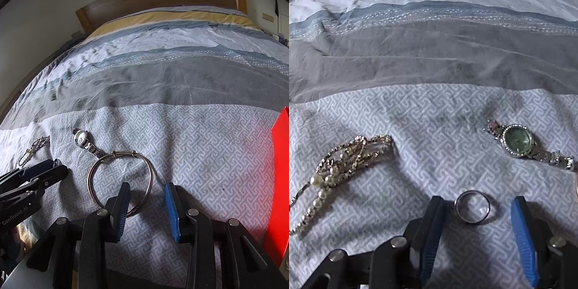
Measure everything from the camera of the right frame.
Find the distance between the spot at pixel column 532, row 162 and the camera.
Roughly 5.0 in.
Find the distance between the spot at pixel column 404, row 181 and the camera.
Roughly 4.7 in.
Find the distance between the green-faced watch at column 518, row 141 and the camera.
Roughly 5.3 in.
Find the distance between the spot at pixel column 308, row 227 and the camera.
Roughly 4.0 in.
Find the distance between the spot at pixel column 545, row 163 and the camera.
Roughly 5.0 in.
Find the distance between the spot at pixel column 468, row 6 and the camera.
Roughly 11.8 in.
